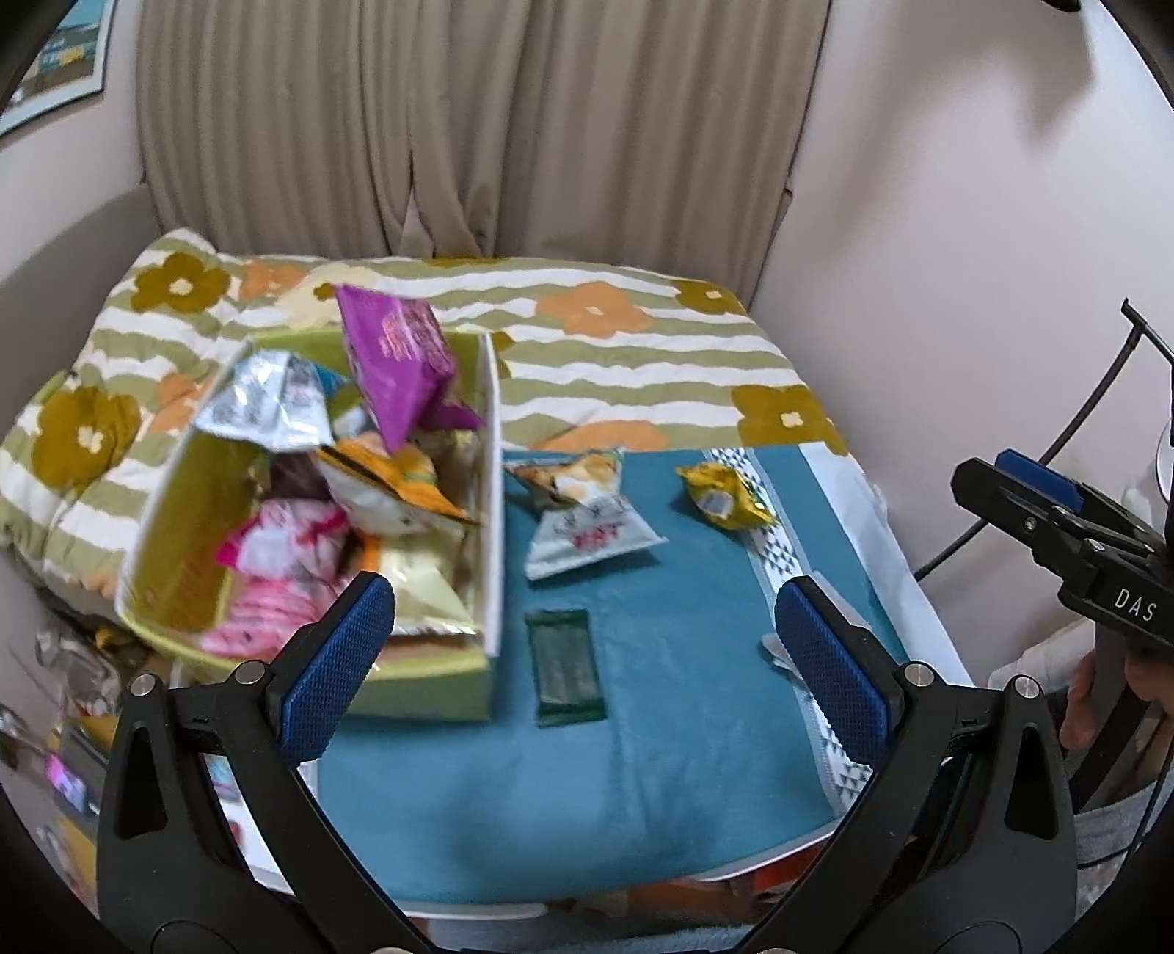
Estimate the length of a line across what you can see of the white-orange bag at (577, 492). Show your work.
True span ≈ 9.9 cm
Endpoints: (567, 455), (596, 561)
Span in pixels = √((596 - 567)² + (561 - 455)²) = 110 px
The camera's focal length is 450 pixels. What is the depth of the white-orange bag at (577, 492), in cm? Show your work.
Distance = focal length · true span / span in pixels = 450 · 9.9 / 110 = 40.5 cm
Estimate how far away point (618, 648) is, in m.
0.359
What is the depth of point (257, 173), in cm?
89.9
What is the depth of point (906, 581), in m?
0.391
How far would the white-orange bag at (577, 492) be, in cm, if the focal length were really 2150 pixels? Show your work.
Distance = focal length · true span / span in pixels = 2150 · 9.9 / 110 = 193.5 cm
